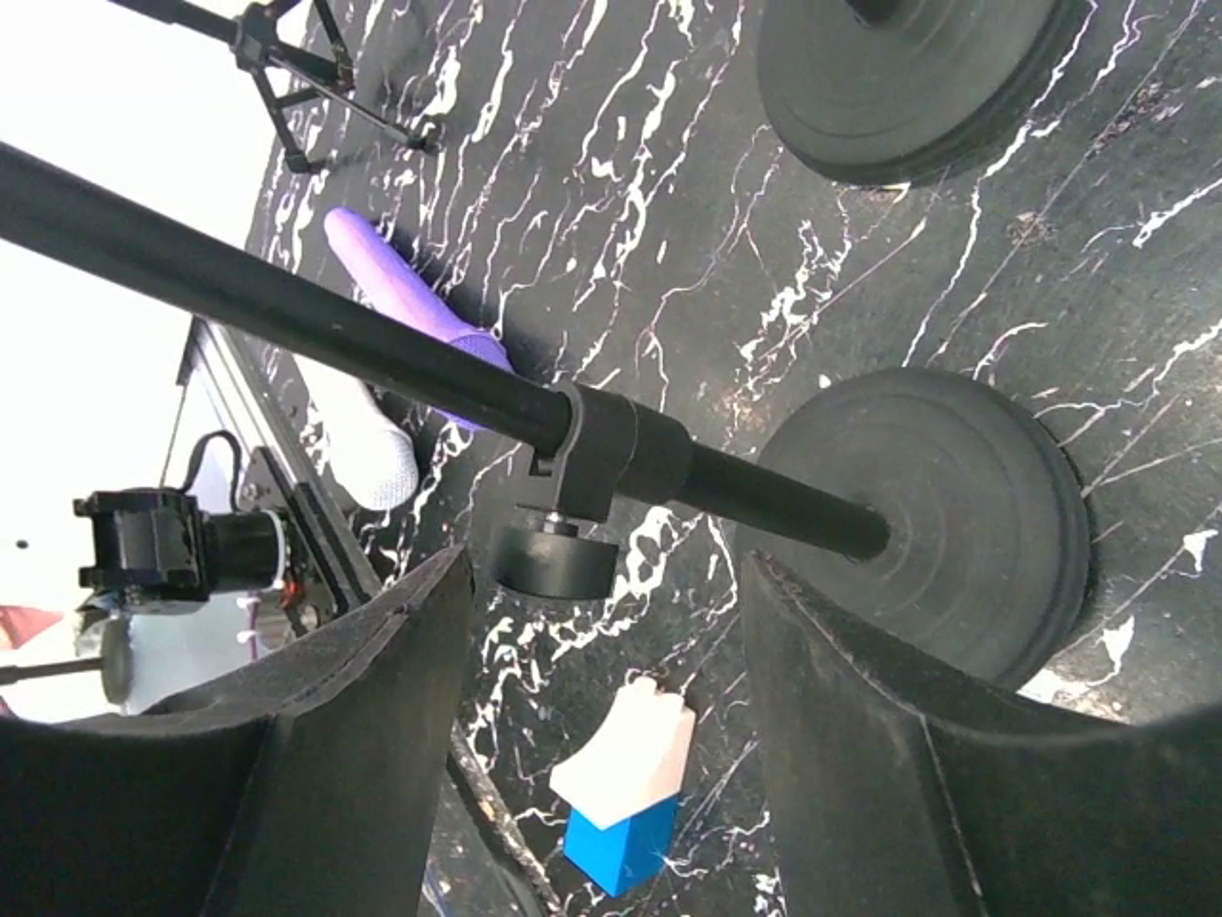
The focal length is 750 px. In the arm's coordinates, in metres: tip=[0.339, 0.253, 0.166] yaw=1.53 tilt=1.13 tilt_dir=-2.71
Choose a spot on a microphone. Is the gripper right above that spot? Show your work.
Microphone: pixel (396, 291)
Where the gripper would land: (604, 565)
Error right in the image ≈ -0.277 m
Error up in the image ≈ 0.140 m
Image right, in the arm's axes = (cos(yaw), sin(yaw)) = (cos(1.53), sin(1.53)) = (0.041, 0.999)
Image up, in the arm's axes = (-sin(yaw), cos(yaw)) = (-0.999, 0.041)
Move = error right × image right + error up × image up = -0.277 × (0.041, 0.999) + 0.140 × (-0.999, 0.041) = (-0.151, -0.271) m
Target = tip + move = (0.339, 0.253) + (-0.151, -0.271) = (0.188, -0.018) m
Length of the move = √((-0.151)² + (-0.271)²) = 0.310 m
Lined up (within 0.02 m)? 0.310 ≥ 0.02, so no
